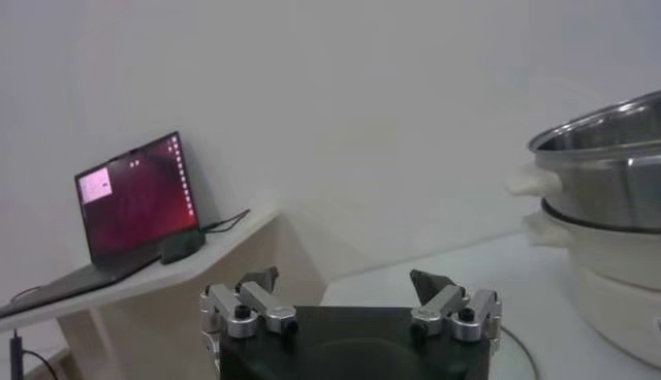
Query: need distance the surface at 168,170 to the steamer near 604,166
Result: 0.842 m.
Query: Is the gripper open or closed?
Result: Open
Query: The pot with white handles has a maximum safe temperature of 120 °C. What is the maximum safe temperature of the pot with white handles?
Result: 120 °C
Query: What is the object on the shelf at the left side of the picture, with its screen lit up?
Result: It is an open laptop.
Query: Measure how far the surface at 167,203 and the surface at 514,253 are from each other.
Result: 0.784 m.
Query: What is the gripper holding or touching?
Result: Nothing
